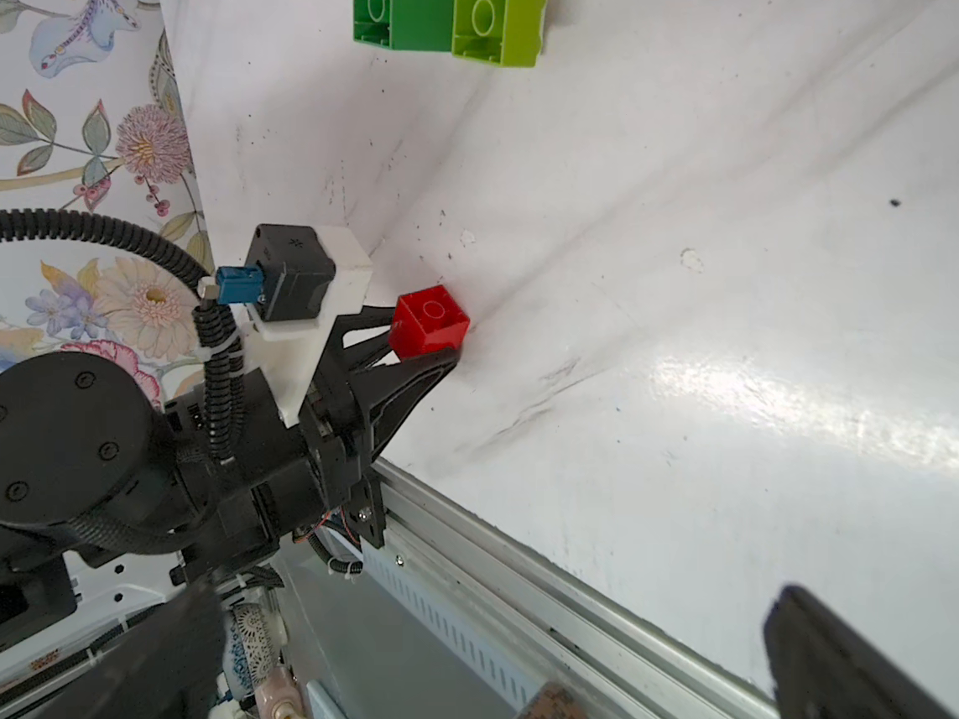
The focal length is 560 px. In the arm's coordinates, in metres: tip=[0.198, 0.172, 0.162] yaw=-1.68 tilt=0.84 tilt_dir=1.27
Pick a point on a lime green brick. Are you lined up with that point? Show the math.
Lime green brick: pixel (502, 14)
Spot straight below the gripper: (826, 361)
Error right in the picture ≈ -0.122 m
Error up in the picture ≈ 0.108 m
Picture right, in the arm's axes = (cos(yaw), sin(yaw)) = (cos(-1.68), sin(-1.68)) = (-0.109, -0.994)
Picture up, in the arm's axes = (-sin(yaw), cos(yaw)) = (0.994, -0.109)
Move = error right × picture right + error up × picture up = -0.122 × (-0.109, -0.994) + 0.108 × (0.994, -0.109) = (0.121, 0.109) m
Target = tip + move = (0.198, 0.172) + (0.121, 0.109) = (0.319, 0.281) m
Length of the move = √(0.121² + 0.109²) = 0.163 m
Lined up (within 0.02 m)? 0.163 ≥ 0.02, so no
